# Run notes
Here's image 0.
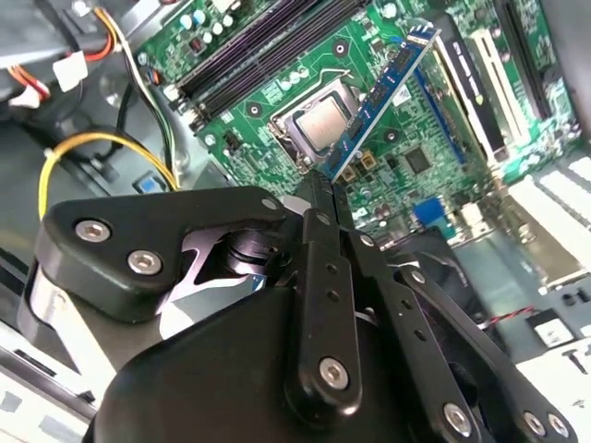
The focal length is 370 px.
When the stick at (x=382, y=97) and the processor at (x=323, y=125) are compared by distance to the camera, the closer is the stick.
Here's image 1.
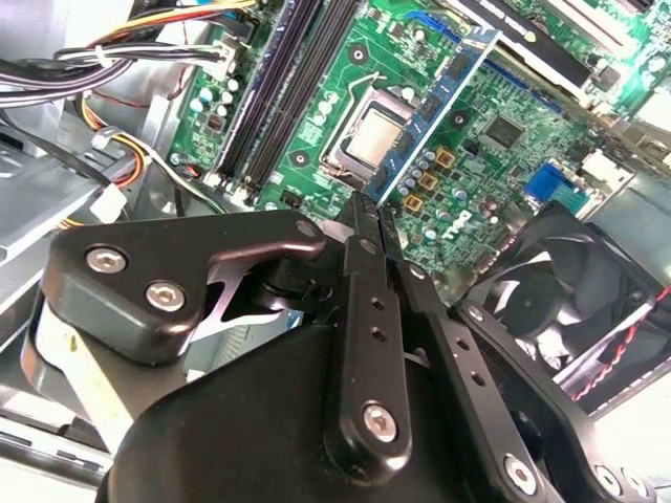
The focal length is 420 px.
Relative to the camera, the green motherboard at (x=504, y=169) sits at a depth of 11.0 inches.
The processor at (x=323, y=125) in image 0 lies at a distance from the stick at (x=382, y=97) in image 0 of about 4.1 inches.
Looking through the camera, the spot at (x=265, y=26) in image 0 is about 9.5 inches away.
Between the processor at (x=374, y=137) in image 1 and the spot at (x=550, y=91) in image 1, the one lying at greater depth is the processor at (x=374, y=137) in image 1.
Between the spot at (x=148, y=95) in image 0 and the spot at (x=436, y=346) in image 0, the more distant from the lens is the spot at (x=148, y=95) in image 0.
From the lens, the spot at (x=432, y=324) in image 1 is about 3.9 inches away.
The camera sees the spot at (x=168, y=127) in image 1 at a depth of 11.1 inches.
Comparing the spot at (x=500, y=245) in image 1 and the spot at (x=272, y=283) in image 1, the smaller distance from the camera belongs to the spot at (x=272, y=283) in image 1.
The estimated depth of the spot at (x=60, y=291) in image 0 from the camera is 2.9 inches.
